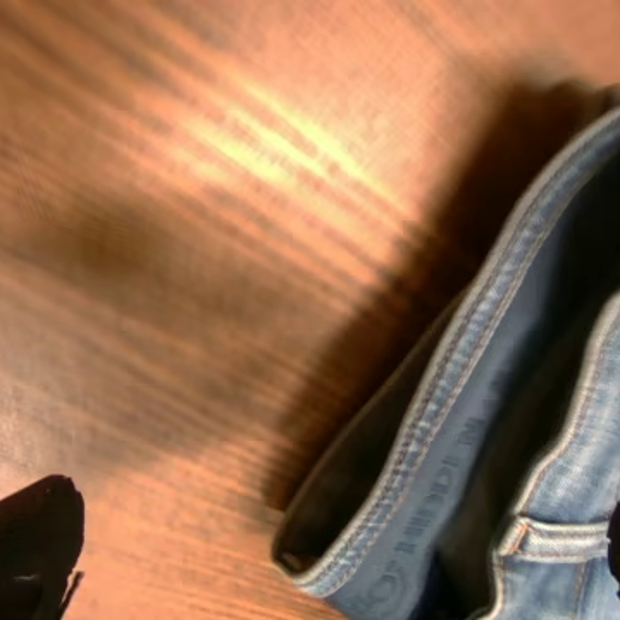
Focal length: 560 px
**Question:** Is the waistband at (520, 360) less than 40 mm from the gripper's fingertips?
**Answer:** No.

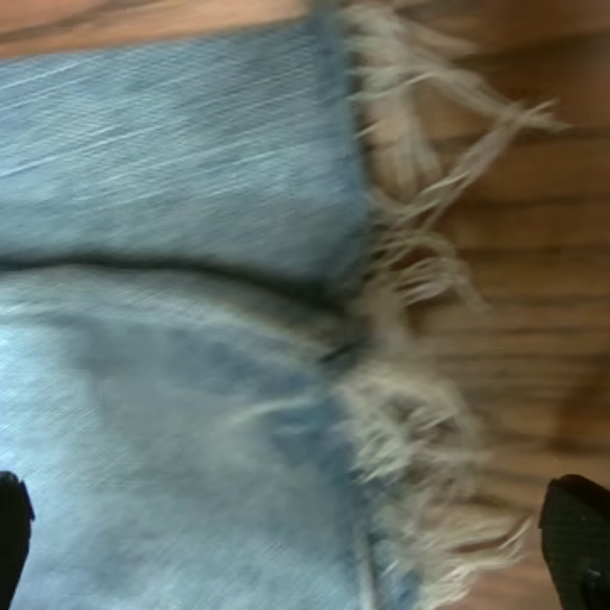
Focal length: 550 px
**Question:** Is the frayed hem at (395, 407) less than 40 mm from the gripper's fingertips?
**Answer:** Yes.

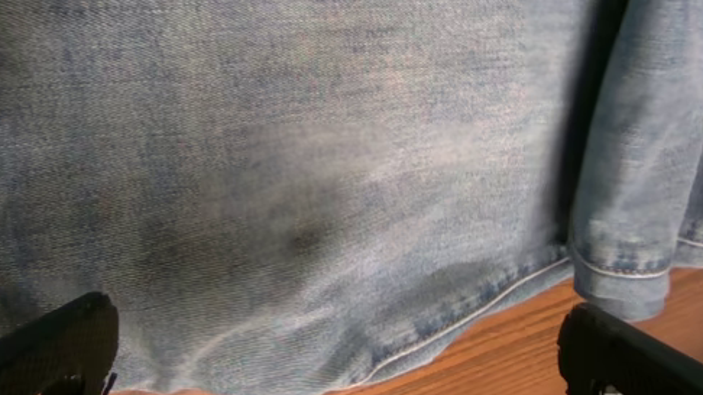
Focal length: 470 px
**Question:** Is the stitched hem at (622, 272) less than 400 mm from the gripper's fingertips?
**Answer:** Yes.

